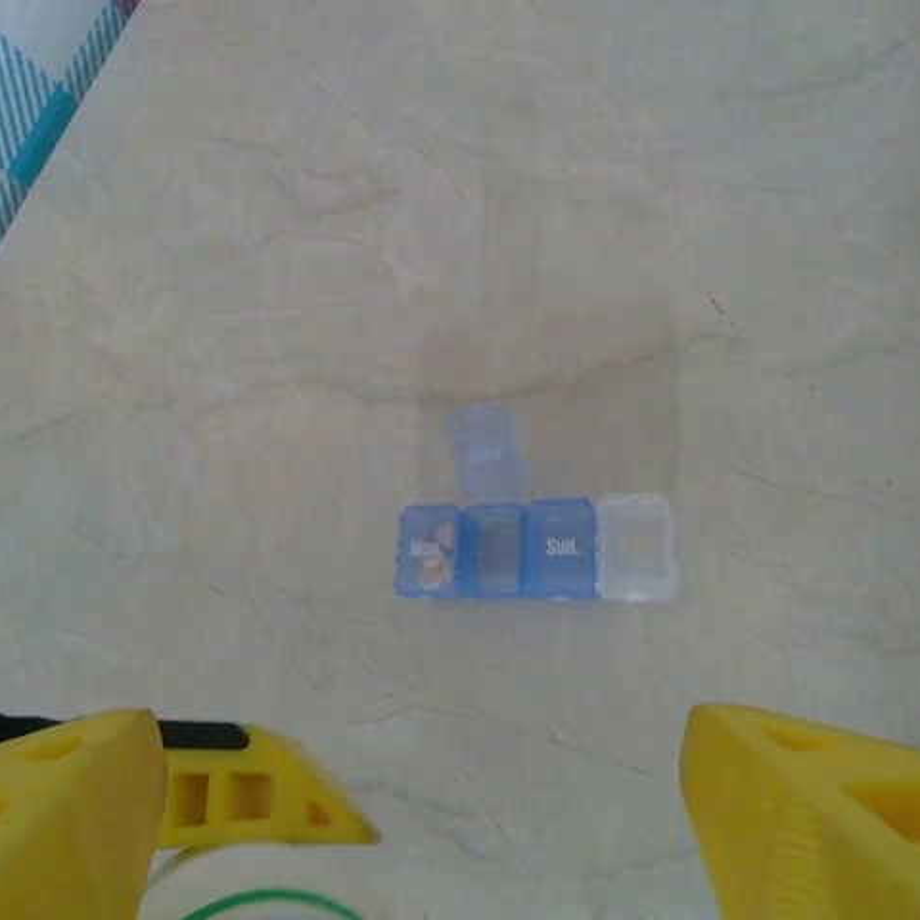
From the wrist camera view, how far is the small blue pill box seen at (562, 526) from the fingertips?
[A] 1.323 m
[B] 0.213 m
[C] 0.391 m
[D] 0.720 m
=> B
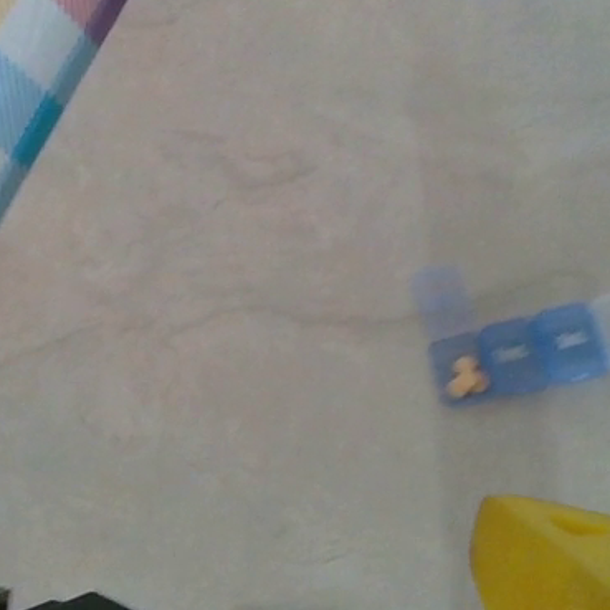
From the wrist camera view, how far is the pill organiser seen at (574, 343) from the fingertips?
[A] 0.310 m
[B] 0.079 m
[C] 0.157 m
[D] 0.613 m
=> A
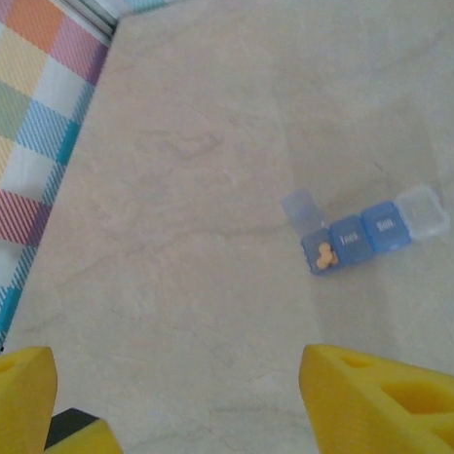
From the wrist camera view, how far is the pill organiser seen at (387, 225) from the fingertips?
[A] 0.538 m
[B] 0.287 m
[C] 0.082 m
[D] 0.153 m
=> B
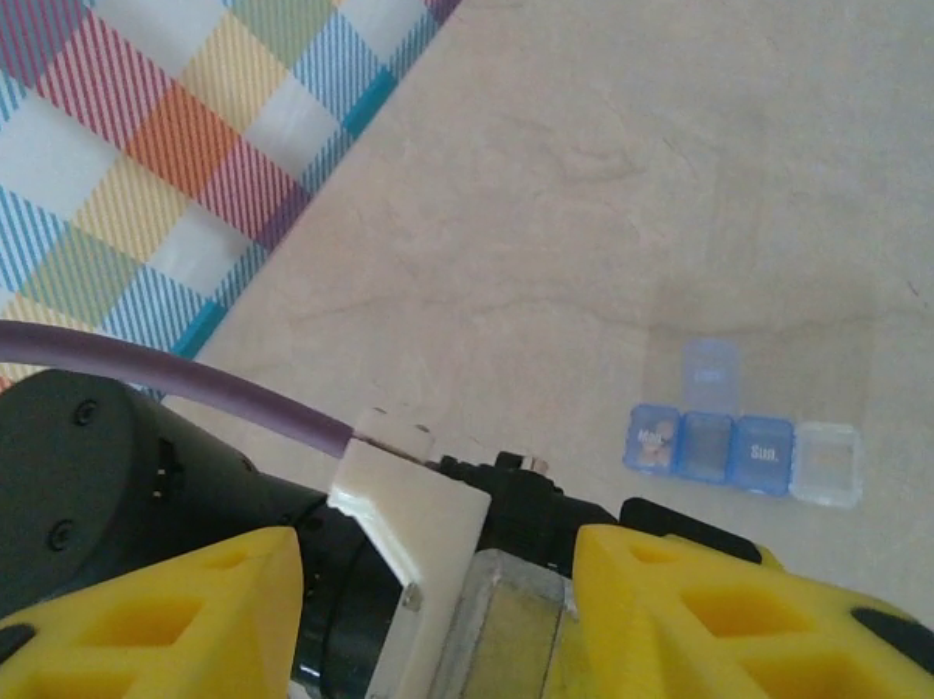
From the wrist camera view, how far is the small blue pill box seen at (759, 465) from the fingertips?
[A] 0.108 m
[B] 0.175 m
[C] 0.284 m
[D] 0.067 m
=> C
